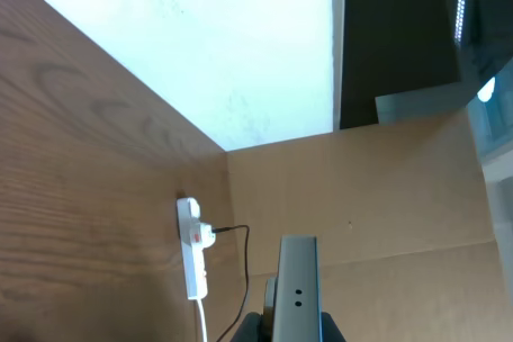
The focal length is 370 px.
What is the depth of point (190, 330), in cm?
72.0
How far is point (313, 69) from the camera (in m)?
0.73
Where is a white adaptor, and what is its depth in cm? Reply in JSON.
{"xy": [196, 231], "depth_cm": 72.4}
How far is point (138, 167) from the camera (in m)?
0.62
